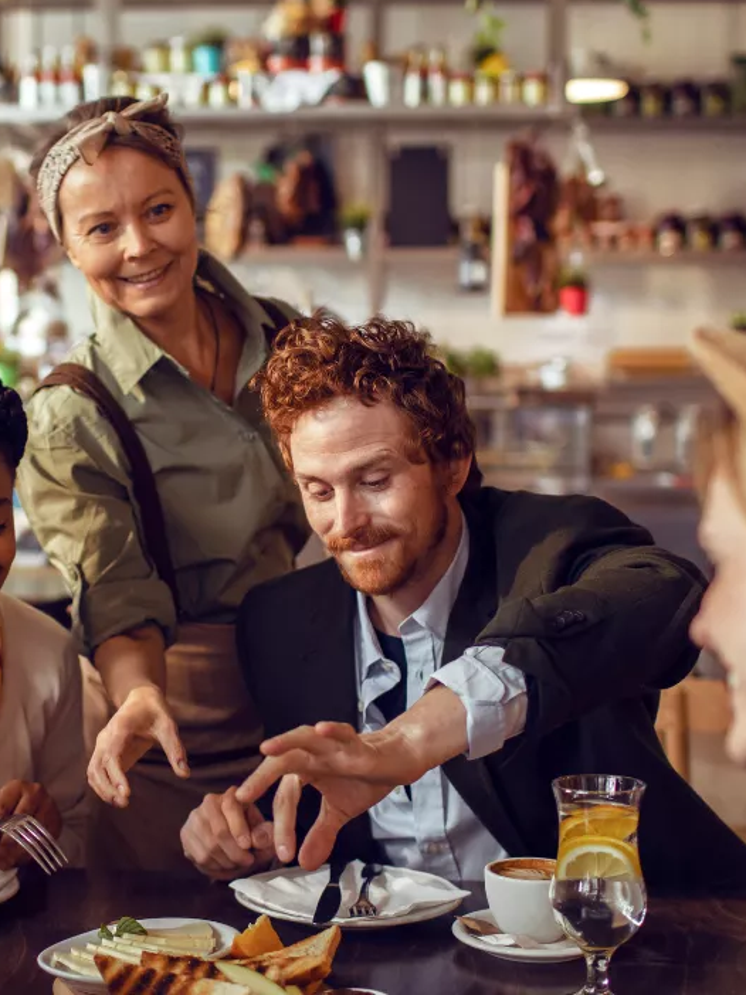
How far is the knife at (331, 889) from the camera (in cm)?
181.4
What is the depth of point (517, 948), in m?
1.702
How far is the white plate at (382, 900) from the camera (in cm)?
180.7
